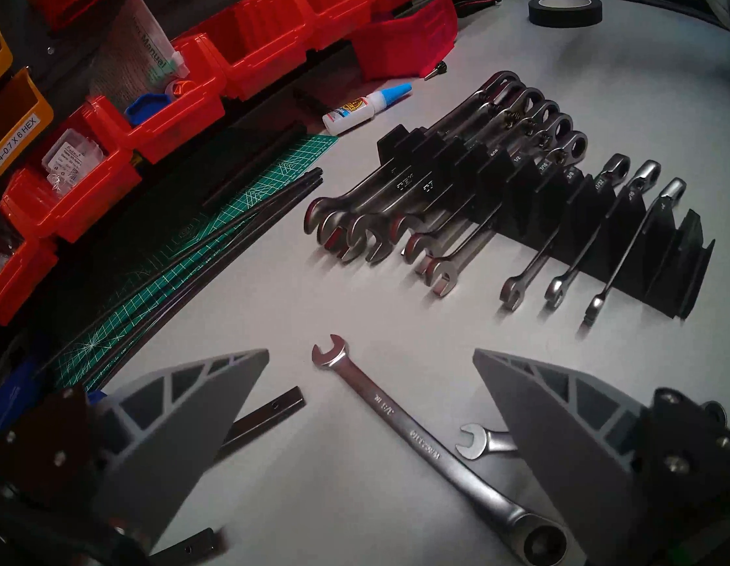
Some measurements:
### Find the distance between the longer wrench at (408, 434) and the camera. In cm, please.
around 14.5 cm

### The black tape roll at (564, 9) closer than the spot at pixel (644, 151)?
no

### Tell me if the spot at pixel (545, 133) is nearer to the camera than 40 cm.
yes

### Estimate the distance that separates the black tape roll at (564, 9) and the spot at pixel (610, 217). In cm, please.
around 42.4 cm

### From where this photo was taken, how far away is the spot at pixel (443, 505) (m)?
around 0.130 m

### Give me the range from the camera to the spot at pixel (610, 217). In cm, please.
around 13.6 cm

